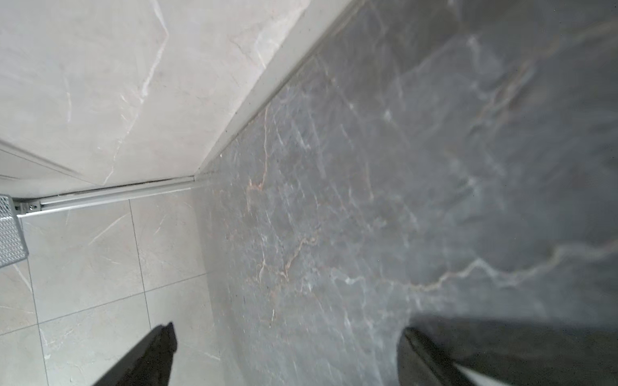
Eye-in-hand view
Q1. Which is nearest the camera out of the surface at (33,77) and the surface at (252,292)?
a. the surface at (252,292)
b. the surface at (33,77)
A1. b. the surface at (33,77)

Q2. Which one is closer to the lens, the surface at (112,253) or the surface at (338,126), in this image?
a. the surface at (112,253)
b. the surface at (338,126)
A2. b. the surface at (338,126)

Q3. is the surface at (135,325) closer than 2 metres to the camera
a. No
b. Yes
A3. b. Yes

